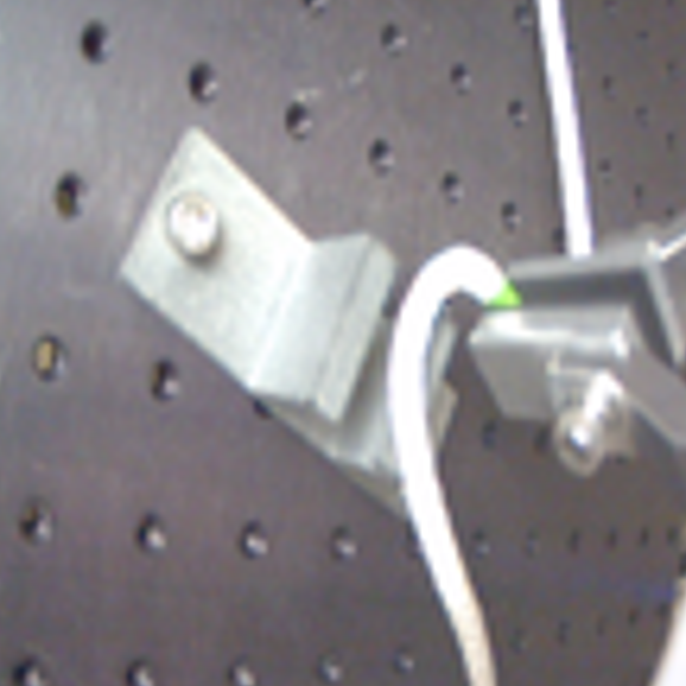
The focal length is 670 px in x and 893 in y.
Tell me the distance from the viewpoint to pixel column 79, row 511.
Approximately 12.4 centimeters.
is pixel column 111, row 327 closer than 30 centimeters to the camera
Return a boolean.
true
Range to pixel column 269, row 524?
Estimated at 14.8 centimeters.
Of pixel column 276, row 161 and pixel column 53, row 549, which one is farther from the camera?
Pixel column 276, row 161 is farther.
